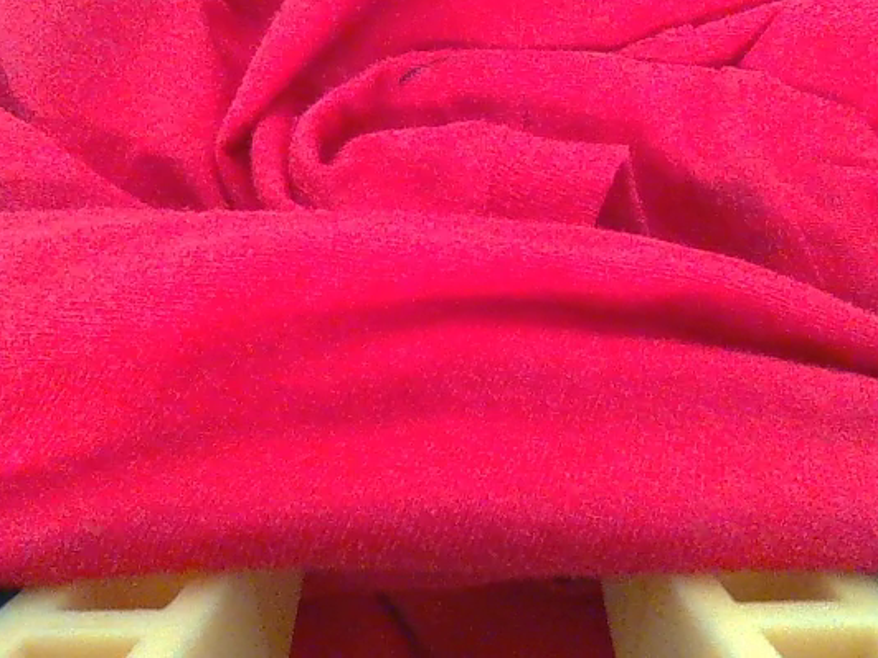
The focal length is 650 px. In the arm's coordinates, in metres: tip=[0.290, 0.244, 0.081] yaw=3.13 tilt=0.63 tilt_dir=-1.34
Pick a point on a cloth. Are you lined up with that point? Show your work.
Cloth: at (393, 233)
Where the gripper would land if lowered vertically: (451, 514)
Offset right in the image ≈ -0.003 m
Offset up in the image ≈ 0.036 m
Image right, in the arm's axes = (cos(yaw), sin(yaw)) = (cos(3.13), sin(3.13)) = (-1.000, 0.012)
Image up, in the arm's axes = (-sin(yaw), cos(yaw)) = (-0.012, -1.000)
Move = offset right * image right + offset up * image up = -0.003 * (-1.000, 0.012) + 0.036 * (-0.012, -1.000) = (0.003, -0.036) m
Target = tip + move = (0.290, 0.244) + (0.003, -0.036) = (0.293, 0.208) m
Distance to move = sqrt(0.003^2 + (-0.036)^2) = 0.036 m
Lined up (within 0.02 m)? 0.036 >= 0.02, so no
